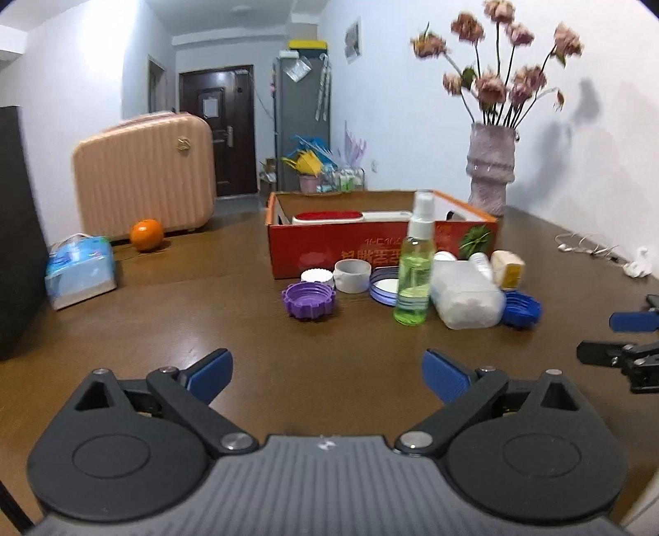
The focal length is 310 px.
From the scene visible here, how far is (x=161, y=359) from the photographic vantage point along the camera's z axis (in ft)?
0.779

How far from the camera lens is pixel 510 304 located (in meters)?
0.282

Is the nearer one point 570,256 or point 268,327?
point 268,327

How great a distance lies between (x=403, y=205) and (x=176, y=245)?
0.432 m

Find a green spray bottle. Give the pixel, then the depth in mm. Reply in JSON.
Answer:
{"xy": [414, 280], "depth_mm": 267}

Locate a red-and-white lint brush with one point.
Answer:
(350,217)

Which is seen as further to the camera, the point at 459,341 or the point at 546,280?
the point at 546,280

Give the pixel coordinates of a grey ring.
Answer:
[351, 275]

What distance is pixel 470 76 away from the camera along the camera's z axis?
50.6 cm

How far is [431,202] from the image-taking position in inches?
9.59

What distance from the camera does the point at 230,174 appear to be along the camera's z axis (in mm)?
4340

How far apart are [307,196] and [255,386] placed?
0.403m

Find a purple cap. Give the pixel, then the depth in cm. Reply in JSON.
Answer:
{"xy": [309, 299], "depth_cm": 30.1}

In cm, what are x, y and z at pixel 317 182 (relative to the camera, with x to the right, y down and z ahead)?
(-8.8, -77.4, 249.4)

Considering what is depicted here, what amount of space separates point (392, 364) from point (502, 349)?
4.29 inches

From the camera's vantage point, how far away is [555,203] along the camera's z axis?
666mm

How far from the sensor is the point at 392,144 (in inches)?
64.40

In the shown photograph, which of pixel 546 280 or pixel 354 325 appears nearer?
pixel 354 325

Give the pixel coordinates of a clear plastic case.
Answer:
[466,297]

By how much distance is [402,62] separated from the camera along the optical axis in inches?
52.22

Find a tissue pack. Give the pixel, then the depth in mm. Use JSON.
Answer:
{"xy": [80, 272], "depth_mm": 309}

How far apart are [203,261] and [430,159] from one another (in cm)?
120.6

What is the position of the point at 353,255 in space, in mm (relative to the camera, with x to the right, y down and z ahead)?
(31, -25, 374)
